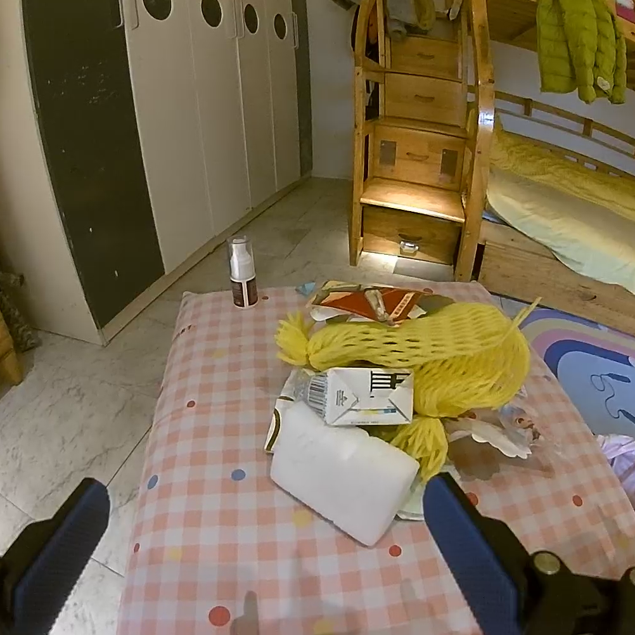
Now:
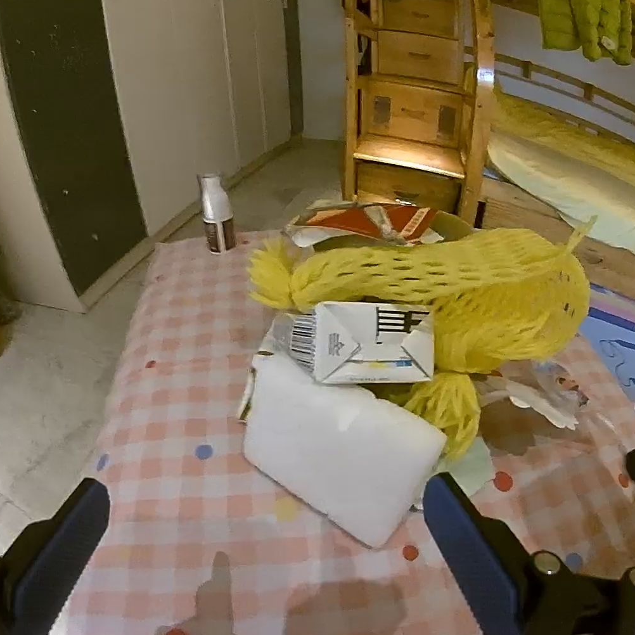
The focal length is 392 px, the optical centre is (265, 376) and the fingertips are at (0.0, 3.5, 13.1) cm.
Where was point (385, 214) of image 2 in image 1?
[380, 298]
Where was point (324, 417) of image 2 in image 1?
[331, 450]
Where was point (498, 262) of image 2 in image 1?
[461, 337]
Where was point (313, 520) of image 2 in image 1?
[322, 526]
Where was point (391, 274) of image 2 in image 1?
[382, 347]
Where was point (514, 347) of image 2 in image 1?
[474, 399]
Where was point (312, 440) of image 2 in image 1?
[323, 467]
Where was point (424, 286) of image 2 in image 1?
[405, 356]
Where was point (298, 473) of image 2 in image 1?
[312, 492]
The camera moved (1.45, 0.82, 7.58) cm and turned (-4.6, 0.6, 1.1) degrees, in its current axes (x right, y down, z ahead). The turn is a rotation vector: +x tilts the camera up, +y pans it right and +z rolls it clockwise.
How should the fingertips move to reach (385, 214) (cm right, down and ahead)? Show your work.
Match in image 1: (380, 298)
Lens distortion: too large to triangulate
Depth by eye ≈ 19.7 cm
Right of the camera ≈ 6.6 cm
Down from the camera ≈ -9.0 cm
Offset = (right, down, depth) - fingertips = (6.6, -9.0, 19.7) - (0.0, 3.5, 13.1) = (6.6, -12.5, 6.6) cm
Would closing now pinch that exact spot? no
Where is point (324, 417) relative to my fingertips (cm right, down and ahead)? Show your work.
Match in image 1: (331, 450)
Lens distortion: small
Without the rotation = (331, 450) rotated by (4.6, -0.6, -1.1) degrees = (327, 417)
Shift in x = 327 - 324 = 3 px, too small to triangulate
Depth by eye ≈ 18.5 cm
Right of the camera = (x - centre x) * depth / focal length = (324 - 265) * 18.5 / 392 = 2.8 cm
Down from the camera = (y - centre y) * depth / focal length = (417 - 376) * 18.5 / 392 = 1.9 cm
Offset = (right, down, depth) - fingertips = (2.8, 1.9, 18.5) - (0.0, 3.5, 13.1) = (2.8, -1.6, 5.4) cm
Would closing now pinch that exact spot? no
